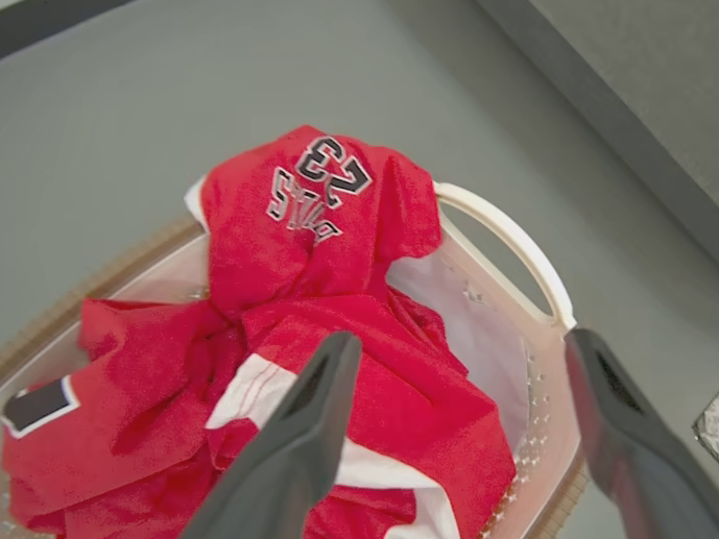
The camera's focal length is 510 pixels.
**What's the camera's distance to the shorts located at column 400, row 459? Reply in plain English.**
Looking through the camera, the shorts located at column 400, row 459 is about 265 mm away.

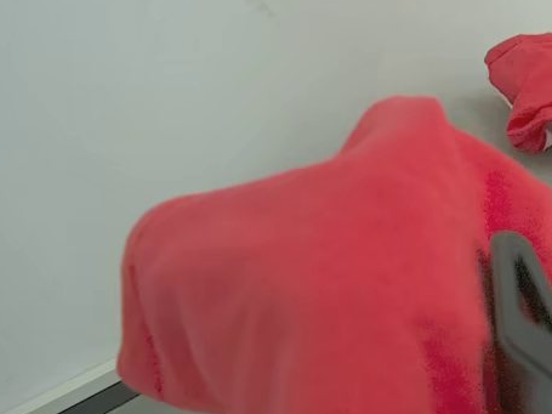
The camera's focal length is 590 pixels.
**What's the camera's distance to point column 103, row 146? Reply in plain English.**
Looking through the camera, point column 103, row 146 is about 616 mm away.

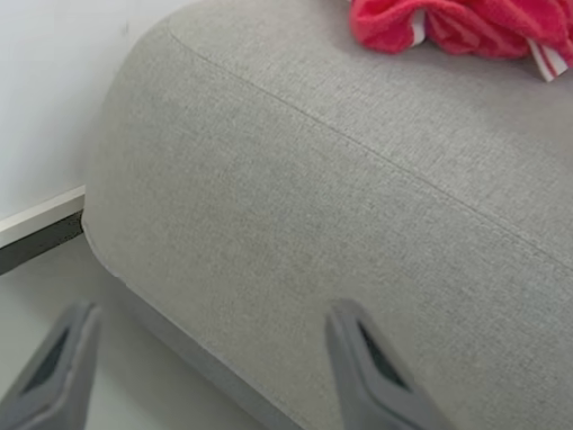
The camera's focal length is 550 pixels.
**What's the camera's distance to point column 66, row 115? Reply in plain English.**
Looking through the camera, point column 66, row 115 is about 571 mm away.

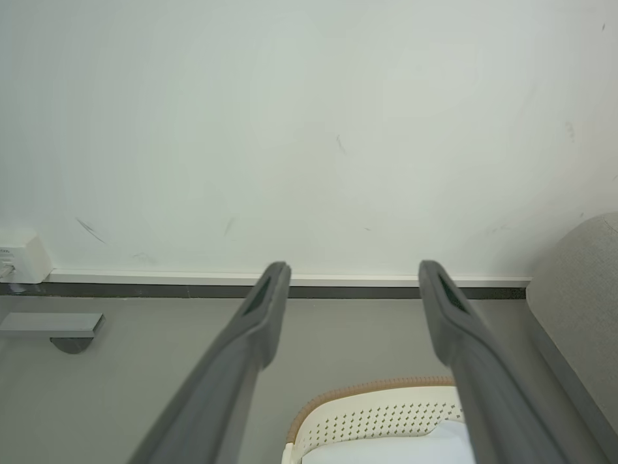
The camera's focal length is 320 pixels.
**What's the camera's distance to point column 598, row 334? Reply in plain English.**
Looking through the camera, point column 598, row 334 is about 441 mm away.

